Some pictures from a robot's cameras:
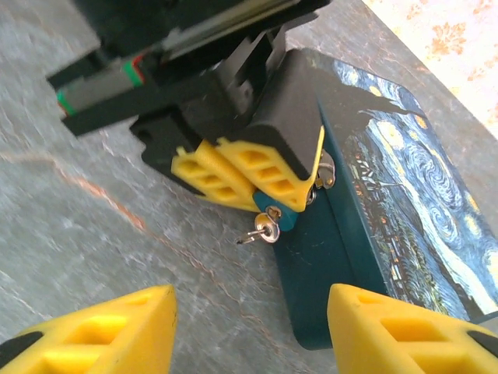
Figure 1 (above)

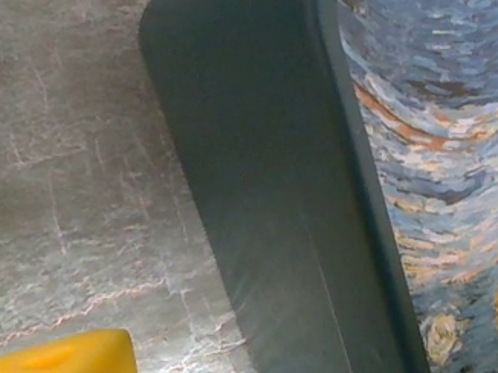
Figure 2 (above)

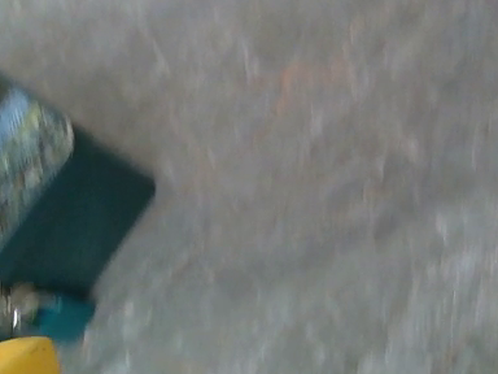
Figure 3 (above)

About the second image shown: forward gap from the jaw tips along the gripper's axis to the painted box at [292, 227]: 0.6 centimetres
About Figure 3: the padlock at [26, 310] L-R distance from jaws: Left by 11.9 centimetres
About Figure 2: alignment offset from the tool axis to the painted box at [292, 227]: Left by 0.7 centimetres, up by 2.0 centimetres
